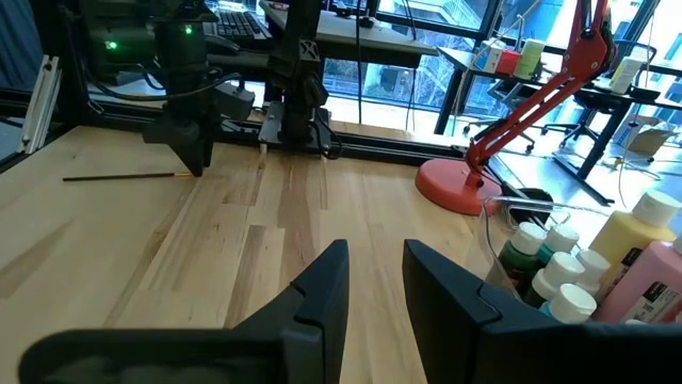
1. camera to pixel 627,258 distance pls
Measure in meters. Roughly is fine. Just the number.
0.31
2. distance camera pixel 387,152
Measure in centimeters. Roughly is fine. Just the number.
66
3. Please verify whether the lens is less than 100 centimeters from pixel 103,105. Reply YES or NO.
YES.
